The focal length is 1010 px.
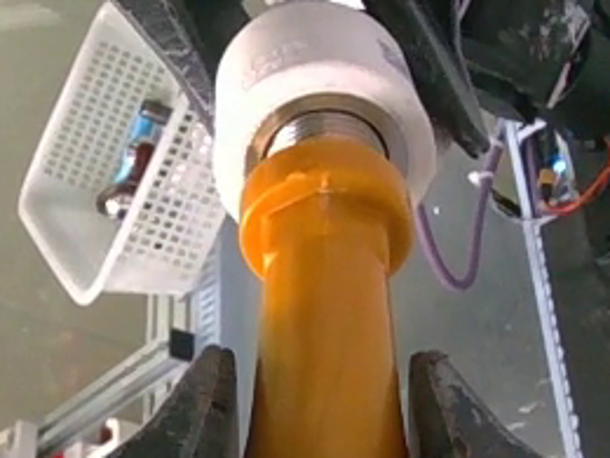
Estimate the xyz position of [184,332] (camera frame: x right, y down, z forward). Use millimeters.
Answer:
(-110, 95, 931)

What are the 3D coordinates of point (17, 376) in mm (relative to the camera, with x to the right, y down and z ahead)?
(-539, 279, 1914)

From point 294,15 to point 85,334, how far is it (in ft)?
5.640

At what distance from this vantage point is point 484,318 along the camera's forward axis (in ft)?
2.127

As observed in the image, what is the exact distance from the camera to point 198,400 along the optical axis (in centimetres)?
11.9

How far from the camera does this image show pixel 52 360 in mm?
1889

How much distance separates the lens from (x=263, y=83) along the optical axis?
162mm

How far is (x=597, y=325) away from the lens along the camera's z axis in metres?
0.574

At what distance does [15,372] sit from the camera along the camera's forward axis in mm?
1903

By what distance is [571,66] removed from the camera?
1.803 feet

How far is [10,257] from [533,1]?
1283 millimetres

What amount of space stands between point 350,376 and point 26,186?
1.073 m

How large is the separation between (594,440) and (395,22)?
41.1 centimetres

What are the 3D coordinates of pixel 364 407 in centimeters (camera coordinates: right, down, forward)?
(0.7, 2.1, 11.9)

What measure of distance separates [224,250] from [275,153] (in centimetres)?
79.4

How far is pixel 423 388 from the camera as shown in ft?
0.405

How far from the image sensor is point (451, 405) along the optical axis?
0.114 meters

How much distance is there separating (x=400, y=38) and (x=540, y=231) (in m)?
0.459
